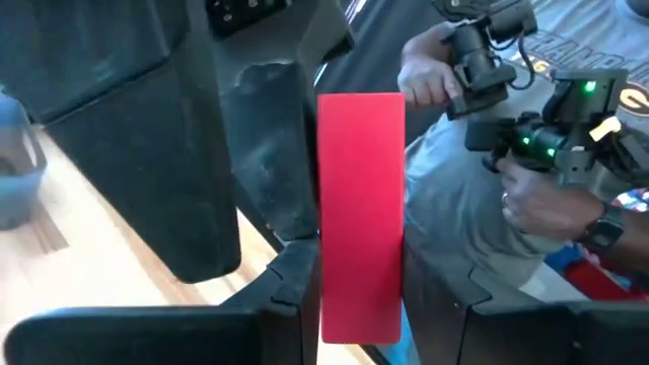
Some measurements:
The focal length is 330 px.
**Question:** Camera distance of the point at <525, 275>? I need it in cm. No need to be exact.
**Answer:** 73 cm

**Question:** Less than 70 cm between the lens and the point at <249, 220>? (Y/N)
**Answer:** Y

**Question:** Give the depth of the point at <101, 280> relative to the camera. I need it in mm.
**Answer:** 352 mm

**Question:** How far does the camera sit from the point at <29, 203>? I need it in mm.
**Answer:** 340 mm

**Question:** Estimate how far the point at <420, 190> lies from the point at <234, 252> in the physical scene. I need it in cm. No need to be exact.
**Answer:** 76 cm

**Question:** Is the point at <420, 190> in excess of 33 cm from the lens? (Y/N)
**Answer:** Y

